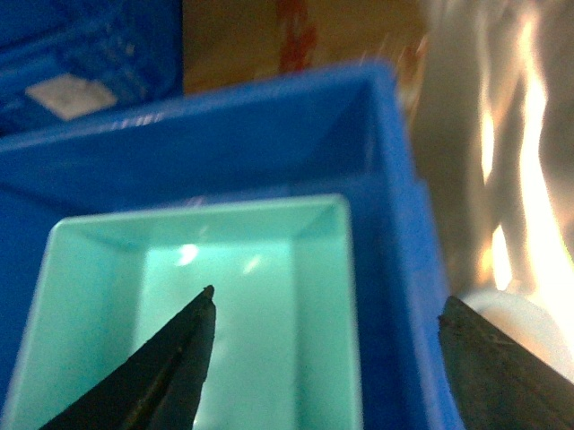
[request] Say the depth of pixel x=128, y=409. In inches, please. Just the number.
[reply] 2.4
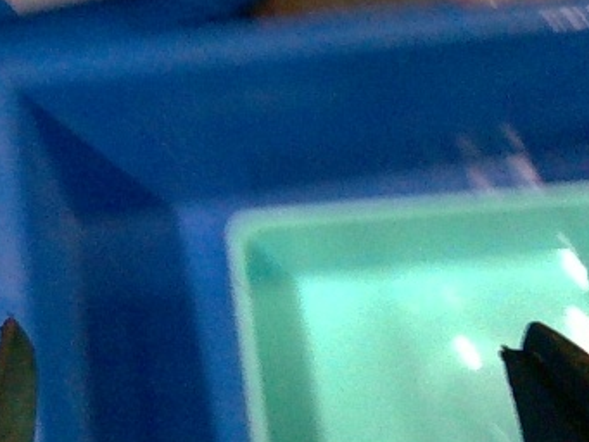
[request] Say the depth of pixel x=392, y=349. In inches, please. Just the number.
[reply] 16.8
